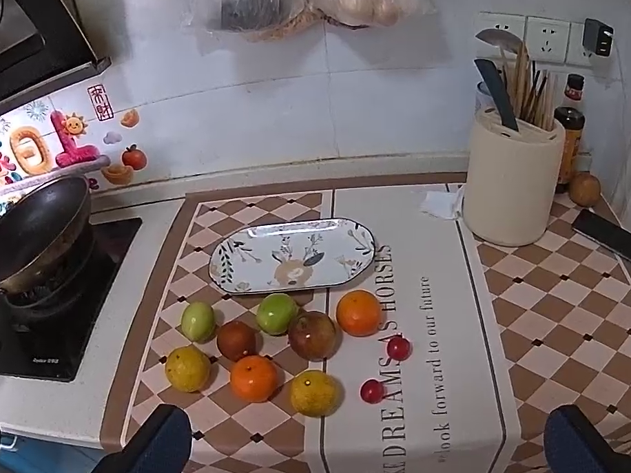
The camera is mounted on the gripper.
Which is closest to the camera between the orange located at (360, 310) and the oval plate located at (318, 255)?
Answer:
orange
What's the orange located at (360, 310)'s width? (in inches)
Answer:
2.4
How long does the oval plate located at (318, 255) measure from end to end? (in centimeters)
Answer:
27.7
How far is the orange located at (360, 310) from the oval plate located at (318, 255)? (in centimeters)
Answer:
16.5
